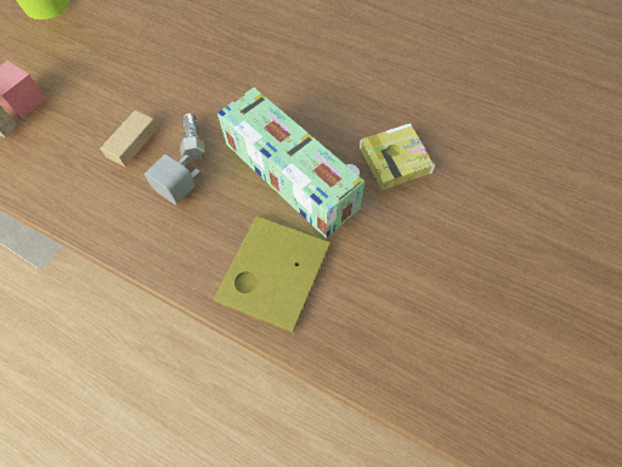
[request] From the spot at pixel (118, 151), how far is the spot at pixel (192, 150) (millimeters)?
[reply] 88 mm
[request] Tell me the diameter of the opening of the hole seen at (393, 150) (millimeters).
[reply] 17 mm
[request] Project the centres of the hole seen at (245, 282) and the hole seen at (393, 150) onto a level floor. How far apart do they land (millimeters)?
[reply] 229 mm
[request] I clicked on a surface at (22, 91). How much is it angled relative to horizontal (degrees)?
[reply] 90 degrees
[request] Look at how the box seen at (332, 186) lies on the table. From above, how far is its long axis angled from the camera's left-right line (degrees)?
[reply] 47 degrees
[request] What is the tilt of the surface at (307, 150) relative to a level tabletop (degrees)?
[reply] 0 degrees
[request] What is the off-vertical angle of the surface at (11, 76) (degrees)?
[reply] 90 degrees
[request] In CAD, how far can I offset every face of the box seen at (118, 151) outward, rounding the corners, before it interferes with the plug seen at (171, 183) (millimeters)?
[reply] 50 mm
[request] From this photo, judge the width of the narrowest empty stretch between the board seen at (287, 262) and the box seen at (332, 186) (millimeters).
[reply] 6 mm
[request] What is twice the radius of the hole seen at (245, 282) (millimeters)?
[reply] 24 mm
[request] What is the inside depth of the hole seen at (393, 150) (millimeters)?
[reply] 10 mm
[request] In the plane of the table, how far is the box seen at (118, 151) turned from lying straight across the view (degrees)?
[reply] 61 degrees
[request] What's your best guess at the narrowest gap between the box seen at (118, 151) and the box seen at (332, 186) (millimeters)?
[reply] 92 mm
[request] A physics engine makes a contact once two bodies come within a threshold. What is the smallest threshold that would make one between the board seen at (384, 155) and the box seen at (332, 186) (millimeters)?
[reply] 36 mm
